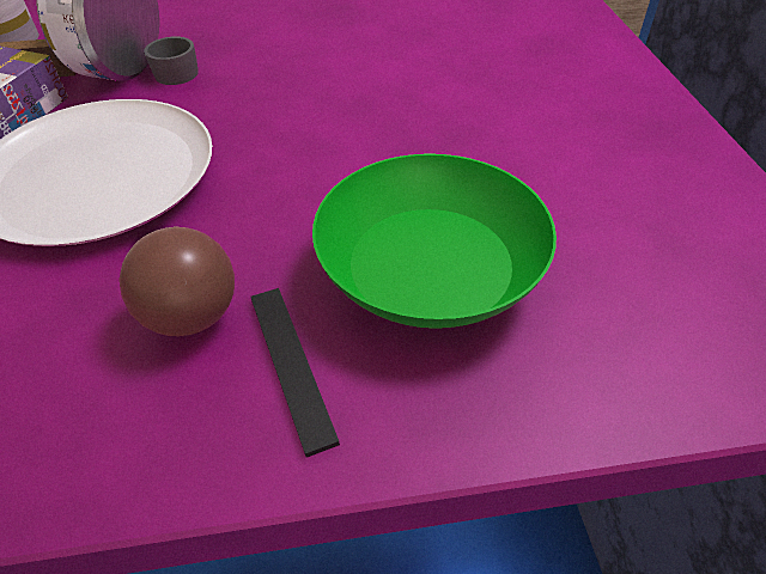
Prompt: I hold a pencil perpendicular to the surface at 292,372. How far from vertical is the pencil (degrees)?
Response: 0

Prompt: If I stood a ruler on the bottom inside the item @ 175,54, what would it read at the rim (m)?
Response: 0.017

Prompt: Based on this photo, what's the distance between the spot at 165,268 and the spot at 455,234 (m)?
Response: 0.141

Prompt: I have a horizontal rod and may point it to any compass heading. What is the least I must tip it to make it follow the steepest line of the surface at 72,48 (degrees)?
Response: 84

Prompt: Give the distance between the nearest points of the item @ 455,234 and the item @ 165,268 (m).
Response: 0.037

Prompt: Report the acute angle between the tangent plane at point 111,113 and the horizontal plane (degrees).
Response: 31

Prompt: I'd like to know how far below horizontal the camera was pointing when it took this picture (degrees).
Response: 48

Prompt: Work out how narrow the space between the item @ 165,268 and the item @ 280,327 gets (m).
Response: 0.011

